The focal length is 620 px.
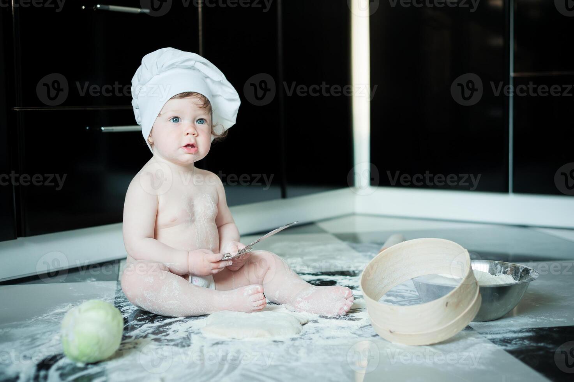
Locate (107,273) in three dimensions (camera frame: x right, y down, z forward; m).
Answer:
(-0.43, 0.20, 1.46)

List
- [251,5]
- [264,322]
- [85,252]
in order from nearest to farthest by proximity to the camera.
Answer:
[264,322], [85,252], [251,5]

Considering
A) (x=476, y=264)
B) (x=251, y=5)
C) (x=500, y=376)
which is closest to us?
(x=500, y=376)

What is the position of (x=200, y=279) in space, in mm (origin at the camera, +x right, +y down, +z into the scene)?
(-161, 165, 1150)

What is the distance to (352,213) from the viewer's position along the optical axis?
92.0 inches

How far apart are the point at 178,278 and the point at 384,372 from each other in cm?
41

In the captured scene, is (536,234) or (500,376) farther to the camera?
(536,234)

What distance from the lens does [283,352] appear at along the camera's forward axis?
917 millimetres

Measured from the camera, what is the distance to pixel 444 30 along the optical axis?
204 cm

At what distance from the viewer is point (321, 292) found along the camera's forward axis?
1.12m

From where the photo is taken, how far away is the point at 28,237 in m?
1.43

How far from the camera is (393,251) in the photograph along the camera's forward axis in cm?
107

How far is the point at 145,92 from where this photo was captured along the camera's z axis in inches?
46.3

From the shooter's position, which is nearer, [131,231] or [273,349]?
[273,349]

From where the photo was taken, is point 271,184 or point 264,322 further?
point 271,184

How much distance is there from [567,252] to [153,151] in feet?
3.52

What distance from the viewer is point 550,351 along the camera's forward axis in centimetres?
91

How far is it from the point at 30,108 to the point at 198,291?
2.00 ft

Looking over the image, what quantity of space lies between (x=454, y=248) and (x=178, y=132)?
54cm

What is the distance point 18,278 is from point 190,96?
628 mm

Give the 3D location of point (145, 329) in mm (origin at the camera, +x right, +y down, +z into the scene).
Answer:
(-236, 231, 1030)

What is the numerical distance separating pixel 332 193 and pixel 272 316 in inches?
49.4

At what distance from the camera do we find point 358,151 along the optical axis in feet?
7.57
